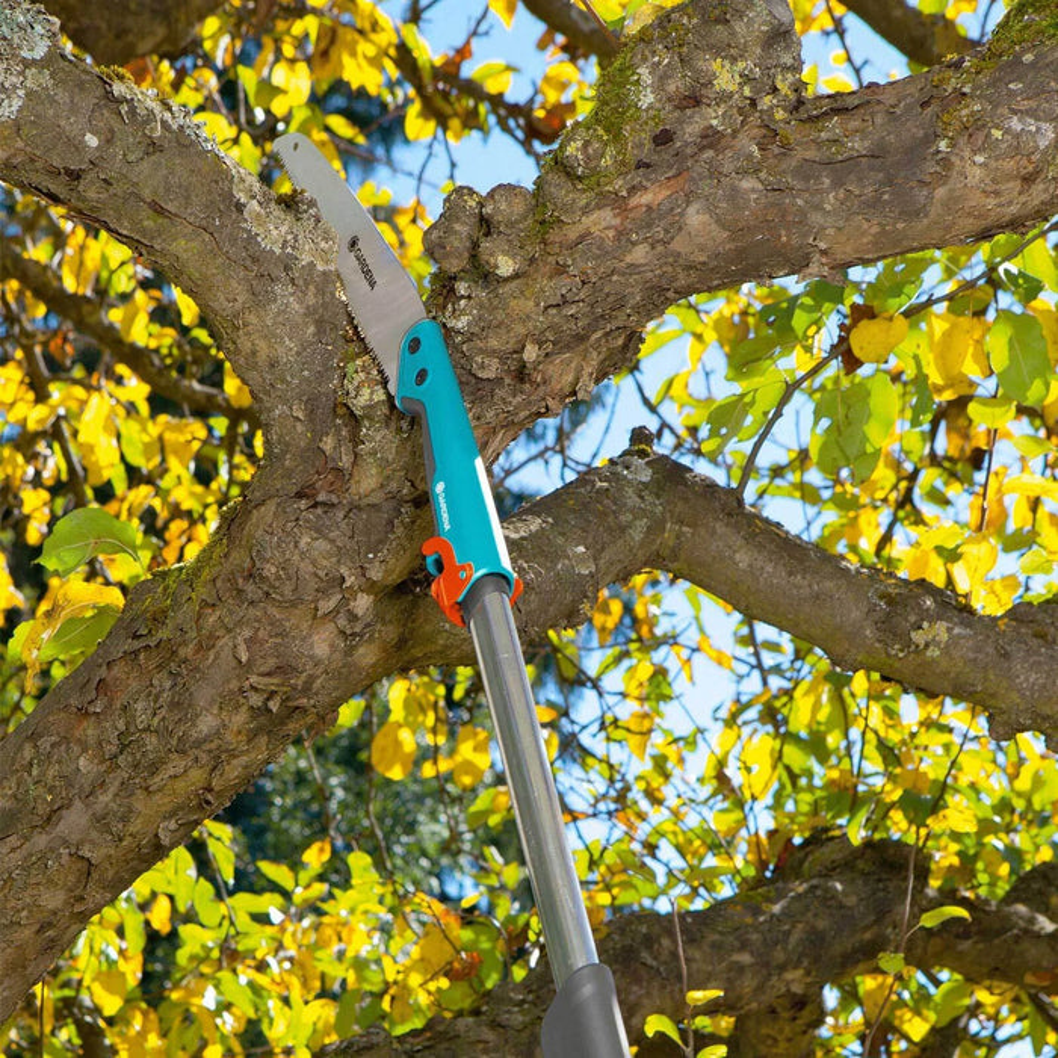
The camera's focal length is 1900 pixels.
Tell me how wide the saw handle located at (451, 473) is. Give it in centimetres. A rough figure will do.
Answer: 4
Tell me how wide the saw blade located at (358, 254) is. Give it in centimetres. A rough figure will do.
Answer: 4
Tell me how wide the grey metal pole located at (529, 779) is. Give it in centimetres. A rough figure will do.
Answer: 3
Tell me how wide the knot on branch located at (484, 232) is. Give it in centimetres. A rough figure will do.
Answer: 9
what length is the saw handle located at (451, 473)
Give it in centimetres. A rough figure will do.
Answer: 23
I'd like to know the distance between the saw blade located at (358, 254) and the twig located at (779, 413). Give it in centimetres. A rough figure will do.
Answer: 49
